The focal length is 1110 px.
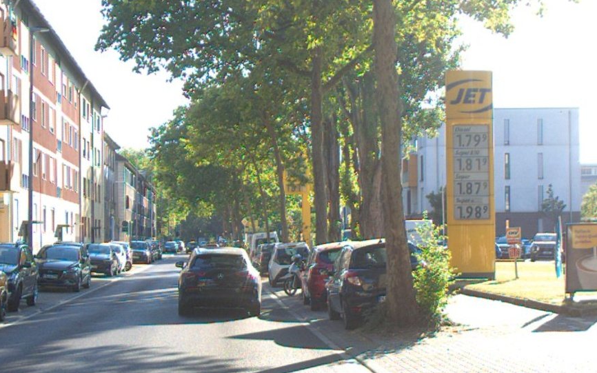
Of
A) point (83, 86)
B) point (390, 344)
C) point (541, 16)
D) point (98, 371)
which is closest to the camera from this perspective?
point (98, 371)

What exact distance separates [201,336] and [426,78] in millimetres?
28970

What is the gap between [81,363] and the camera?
1397 centimetres

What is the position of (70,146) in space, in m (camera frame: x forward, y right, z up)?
(72.56, -14.97, 2.49)

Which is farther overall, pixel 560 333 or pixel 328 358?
pixel 560 333

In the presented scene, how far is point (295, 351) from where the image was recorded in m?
15.9

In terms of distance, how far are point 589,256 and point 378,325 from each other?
552 centimetres

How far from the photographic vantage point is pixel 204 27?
29.9 m

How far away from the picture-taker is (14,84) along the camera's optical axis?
51703 mm

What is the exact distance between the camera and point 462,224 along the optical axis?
33.1m

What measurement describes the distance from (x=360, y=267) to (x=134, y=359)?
20.9ft

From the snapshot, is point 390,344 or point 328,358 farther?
point 390,344

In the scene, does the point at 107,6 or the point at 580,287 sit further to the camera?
the point at 107,6

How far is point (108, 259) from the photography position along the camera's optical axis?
52.4 meters

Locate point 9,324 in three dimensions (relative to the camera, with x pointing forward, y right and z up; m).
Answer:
(22.49, -5.94, -2.70)

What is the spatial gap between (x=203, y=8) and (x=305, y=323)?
34.5 ft

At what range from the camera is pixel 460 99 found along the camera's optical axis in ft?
109

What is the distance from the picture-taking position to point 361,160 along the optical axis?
48.7 m

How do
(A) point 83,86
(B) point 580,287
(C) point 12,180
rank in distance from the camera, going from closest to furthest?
(B) point 580,287, (C) point 12,180, (A) point 83,86

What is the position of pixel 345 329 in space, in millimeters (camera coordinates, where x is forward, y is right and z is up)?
(19951, 833, -2442)

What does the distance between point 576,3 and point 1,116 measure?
93.3ft

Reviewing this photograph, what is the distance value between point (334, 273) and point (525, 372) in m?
9.99

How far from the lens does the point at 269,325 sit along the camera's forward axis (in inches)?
828
